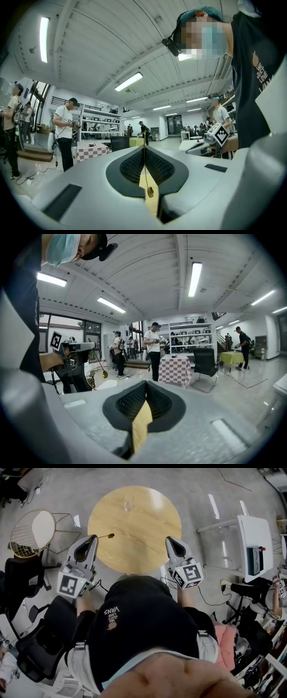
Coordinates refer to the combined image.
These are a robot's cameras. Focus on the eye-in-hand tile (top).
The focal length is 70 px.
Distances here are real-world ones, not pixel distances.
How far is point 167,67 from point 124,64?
1337 mm

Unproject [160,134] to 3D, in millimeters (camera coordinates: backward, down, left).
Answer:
(-5641, 1809, -1422)

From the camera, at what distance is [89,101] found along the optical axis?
6.490 meters

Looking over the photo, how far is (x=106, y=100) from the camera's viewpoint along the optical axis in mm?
3518

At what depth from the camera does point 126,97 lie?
150.69 inches

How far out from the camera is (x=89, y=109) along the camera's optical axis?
221.0 centimetres

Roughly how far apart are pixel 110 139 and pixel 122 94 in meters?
2.595

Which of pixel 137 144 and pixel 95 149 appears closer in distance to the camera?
pixel 95 149

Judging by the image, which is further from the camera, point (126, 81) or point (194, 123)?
point (194, 123)

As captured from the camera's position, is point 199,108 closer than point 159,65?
No

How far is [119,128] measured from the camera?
374.0cm

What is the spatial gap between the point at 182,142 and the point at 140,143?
2.414m

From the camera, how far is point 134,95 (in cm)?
370.3

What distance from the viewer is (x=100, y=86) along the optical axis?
2609 mm

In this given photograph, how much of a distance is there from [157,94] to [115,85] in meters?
2.014

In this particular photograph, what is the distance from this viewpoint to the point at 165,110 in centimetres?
609.7

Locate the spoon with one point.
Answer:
(150, 192)

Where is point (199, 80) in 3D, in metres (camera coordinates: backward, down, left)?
(-2.214, -1.403, -2.342)
